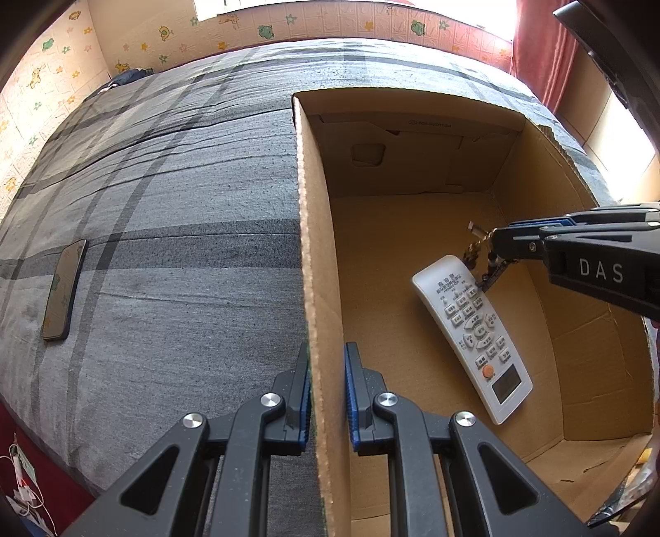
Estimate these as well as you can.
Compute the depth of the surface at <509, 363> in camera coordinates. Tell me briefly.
Measured from the camera, the surface at <509, 363> is 150 millimeters away.
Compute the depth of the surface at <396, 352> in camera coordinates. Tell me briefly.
Measured from the camera, the surface at <396, 352> is 176 millimeters away.
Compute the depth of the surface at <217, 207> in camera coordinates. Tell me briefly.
Measured from the camera, the surface at <217, 207> is 247 millimeters away.
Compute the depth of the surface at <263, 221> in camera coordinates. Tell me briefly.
Measured from the camera, the surface at <263, 221> is 234 millimeters away.
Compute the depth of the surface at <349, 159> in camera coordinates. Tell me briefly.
Measured from the camera, the surface at <349, 159> is 203 millimeters away.
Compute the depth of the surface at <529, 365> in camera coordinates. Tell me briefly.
Measured from the camera, the surface at <529, 365> is 161 millimeters away.
